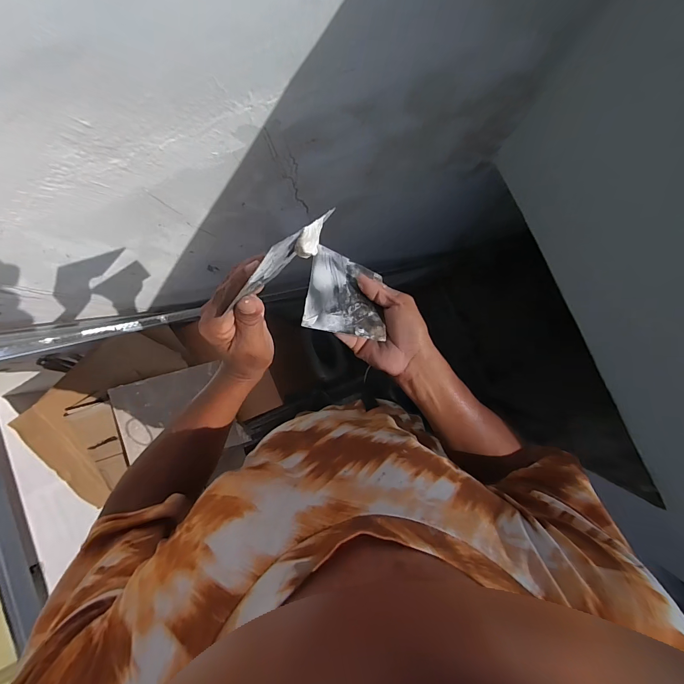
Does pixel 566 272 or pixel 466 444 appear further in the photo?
pixel 566 272

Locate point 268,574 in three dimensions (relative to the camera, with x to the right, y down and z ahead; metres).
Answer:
(-0.045, 0.143, 0.207)

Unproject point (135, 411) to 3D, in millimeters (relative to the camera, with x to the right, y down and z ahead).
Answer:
(-819, 275, 1341)

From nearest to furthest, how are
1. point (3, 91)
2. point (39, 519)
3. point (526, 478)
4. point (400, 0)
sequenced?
point (526, 478)
point (3, 91)
point (400, 0)
point (39, 519)

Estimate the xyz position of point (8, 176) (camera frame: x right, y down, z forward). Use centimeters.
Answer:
(-52.8, -26.2, 53.5)

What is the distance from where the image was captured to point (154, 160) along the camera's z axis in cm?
61.0

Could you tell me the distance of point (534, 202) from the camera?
1.321m

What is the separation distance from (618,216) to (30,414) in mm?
2273

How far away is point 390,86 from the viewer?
691 mm

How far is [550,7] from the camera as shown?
0.658 metres

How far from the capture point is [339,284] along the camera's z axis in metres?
0.393

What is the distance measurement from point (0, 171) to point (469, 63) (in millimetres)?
901

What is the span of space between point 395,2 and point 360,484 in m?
0.656

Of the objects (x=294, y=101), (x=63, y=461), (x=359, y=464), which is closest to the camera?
(x=359, y=464)

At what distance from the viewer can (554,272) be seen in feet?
4.559

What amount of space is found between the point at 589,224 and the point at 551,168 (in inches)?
9.70

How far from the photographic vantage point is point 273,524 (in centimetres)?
24.4

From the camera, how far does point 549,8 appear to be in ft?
2.164

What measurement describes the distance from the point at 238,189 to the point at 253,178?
0.165ft

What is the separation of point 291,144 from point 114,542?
0.743m

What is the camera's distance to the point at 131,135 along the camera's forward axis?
0.549 meters

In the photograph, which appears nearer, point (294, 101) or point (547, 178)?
point (294, 101)

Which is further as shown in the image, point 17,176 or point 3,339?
point 3,339
